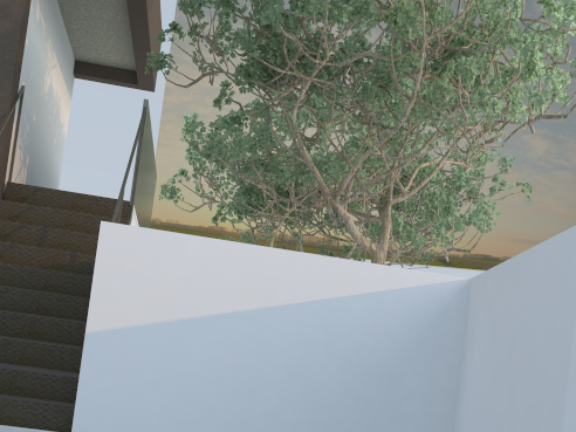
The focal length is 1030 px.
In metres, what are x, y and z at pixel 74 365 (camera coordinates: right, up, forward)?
(-1.63, -1.14, 7.97)

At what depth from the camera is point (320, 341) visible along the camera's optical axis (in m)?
7.50

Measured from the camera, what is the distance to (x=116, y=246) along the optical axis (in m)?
7.49

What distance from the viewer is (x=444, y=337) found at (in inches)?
299

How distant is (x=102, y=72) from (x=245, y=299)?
6749 mm

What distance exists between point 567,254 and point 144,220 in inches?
282

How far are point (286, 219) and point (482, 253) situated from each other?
6.17 m

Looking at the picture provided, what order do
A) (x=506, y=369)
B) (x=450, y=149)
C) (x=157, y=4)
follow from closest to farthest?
(x=506, y=369) → (x=450, y=149) → (x=157, y=4)

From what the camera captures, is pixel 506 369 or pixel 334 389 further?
pixel 334 389

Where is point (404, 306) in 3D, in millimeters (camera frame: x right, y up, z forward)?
(858, -657, 7608)

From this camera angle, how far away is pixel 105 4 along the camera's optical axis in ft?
38.1

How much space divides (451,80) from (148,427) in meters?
4.54

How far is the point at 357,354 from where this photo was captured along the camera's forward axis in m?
7.50

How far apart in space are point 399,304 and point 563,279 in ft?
6.84

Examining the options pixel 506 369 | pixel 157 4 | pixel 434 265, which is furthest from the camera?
pixel 434 265

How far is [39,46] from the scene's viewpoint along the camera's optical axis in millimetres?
10968

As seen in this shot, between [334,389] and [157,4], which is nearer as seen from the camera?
[334,389]

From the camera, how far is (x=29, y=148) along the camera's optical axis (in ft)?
36.2

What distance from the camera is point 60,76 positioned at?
1250 cm

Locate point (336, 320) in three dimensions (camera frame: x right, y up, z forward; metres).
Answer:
(0.35, -0.75, 7.54)

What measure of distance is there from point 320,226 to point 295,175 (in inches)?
229

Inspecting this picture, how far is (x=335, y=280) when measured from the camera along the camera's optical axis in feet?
24.9
